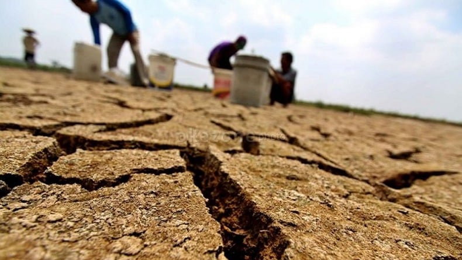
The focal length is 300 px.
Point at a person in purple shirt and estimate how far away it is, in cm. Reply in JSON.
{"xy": [226, 53], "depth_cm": 497.6}
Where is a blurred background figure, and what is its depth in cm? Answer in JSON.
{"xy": [283, 81], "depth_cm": 403.8}
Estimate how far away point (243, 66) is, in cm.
318.4
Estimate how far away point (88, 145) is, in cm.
152.7
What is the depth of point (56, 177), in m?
1.300
